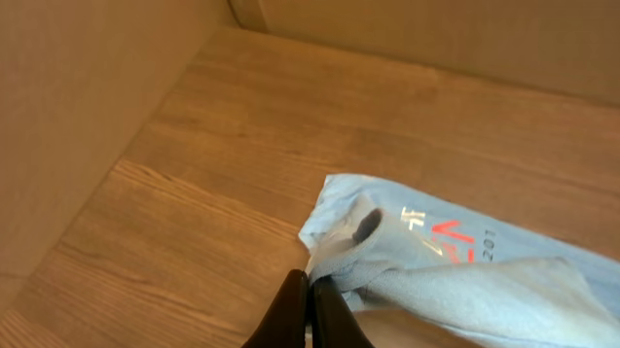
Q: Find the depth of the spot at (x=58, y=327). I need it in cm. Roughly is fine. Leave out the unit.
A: 46
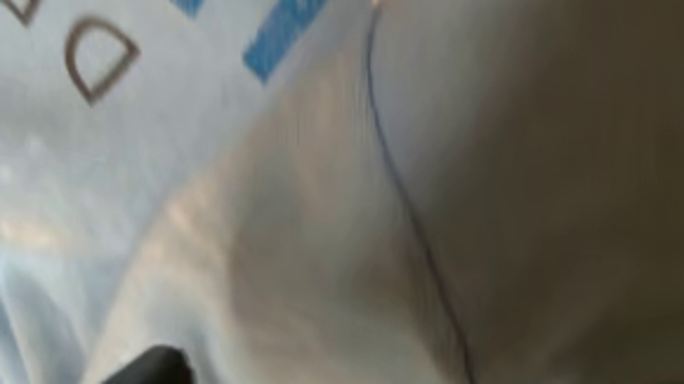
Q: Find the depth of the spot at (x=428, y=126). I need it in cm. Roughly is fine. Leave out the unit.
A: 9
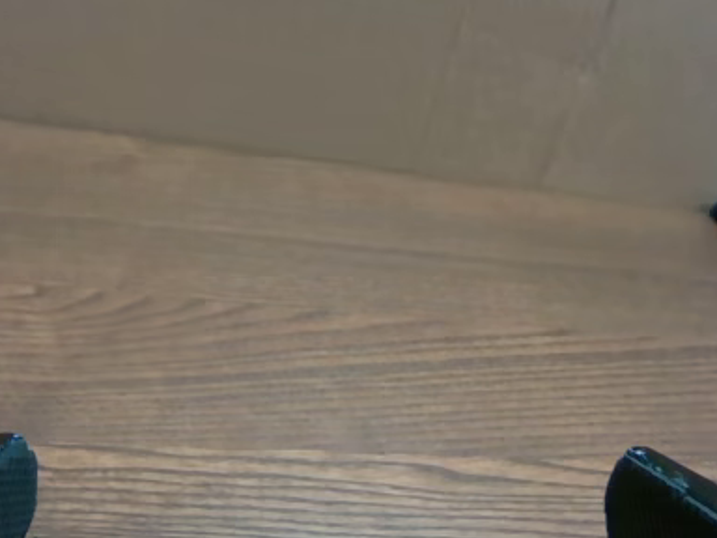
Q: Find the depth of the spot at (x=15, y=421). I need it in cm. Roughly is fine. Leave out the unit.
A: 28
